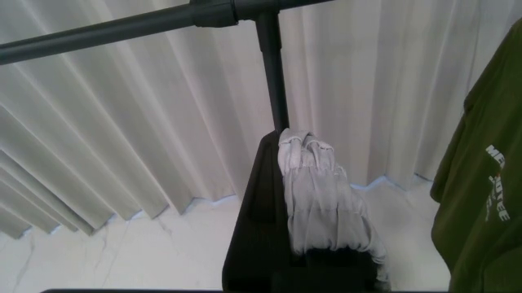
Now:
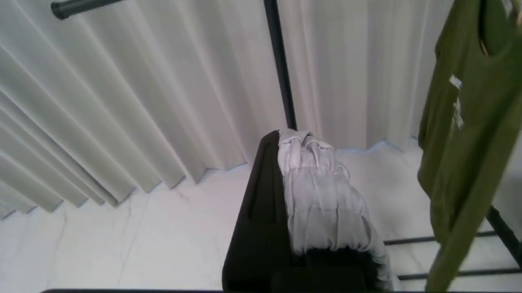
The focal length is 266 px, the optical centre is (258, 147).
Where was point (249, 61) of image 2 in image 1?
[244, 90]
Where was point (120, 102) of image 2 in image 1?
[97, 127]
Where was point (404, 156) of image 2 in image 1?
[407, 195]
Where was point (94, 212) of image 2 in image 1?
[66, 239]
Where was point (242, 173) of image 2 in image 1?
[231, 204]
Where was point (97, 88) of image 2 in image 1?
[71, 112]
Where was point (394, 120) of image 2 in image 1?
[397, 157]
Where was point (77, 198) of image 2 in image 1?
[47, 224]
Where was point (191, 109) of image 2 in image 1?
[177, 137]
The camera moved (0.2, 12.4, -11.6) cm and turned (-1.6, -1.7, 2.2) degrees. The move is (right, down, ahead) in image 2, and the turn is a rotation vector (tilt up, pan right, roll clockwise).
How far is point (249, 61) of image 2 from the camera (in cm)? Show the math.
Match in image 1: (244, 90)
Lens distortion: small
Corrected for the turn = (244, 90) rotated by (1.6, 1.7, -2.2) degrees = (250, 83)
Shift in y = 83 − 61 = 22 px
Pixels from centre = 83 − 147 = -64 px
Depth = (focal length × move down − pixels from centre × move ahead) / shift = (266 × 12.4 − (-64) × (-11.6)) / 22 = (3298.4 − 742.4) / 22 = 2556 / 22 = 116.2 cm
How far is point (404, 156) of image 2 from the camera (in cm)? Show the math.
Match in image 1: (407, 195)
Lens distortion: small
Corrected for the turn = (407, 195) rotated by (1.6, 1.7, -2.2) degrees = (418, 182)
Shift in y = 182 − 156 = 26 px
Pixels from centre = 182 − 147 = 35 px
Depth = (focal length × move down − pixels from centre × move ahead) / shift = (266 × 12.4 − 35 × (-11.6)) / 26 = (3298.4 − (-406)) / 26 = 3704.4 / 26 = 142.5 cm
